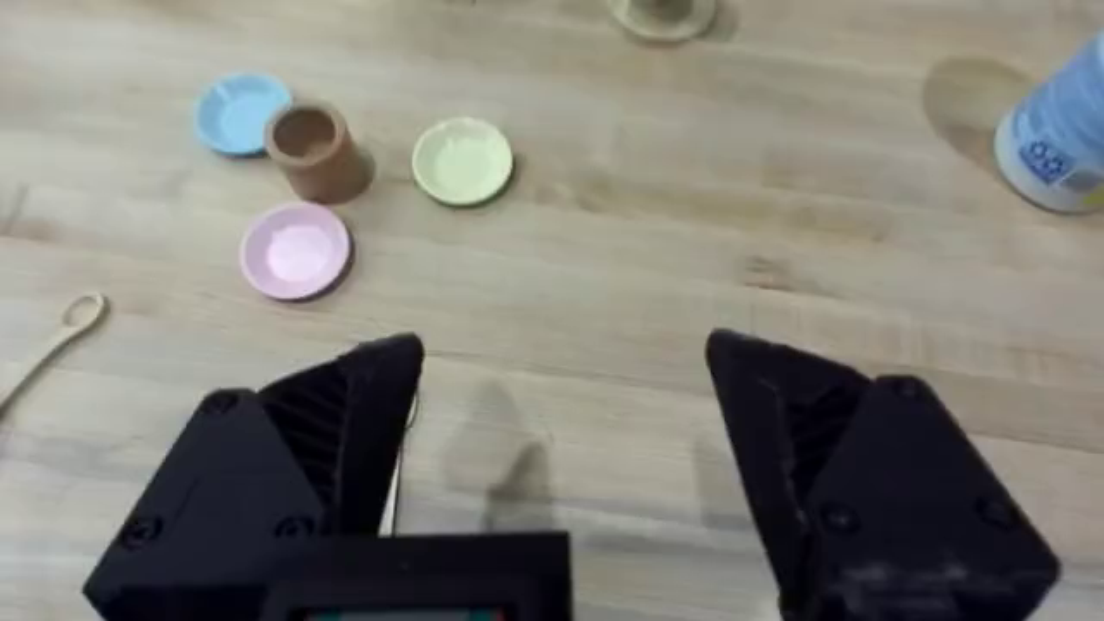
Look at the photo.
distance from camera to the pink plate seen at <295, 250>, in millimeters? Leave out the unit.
476
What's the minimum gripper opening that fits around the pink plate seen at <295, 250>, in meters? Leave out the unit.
0.084
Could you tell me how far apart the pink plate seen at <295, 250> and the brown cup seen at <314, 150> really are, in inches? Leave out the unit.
3.2
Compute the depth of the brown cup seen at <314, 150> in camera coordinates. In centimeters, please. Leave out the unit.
49.3
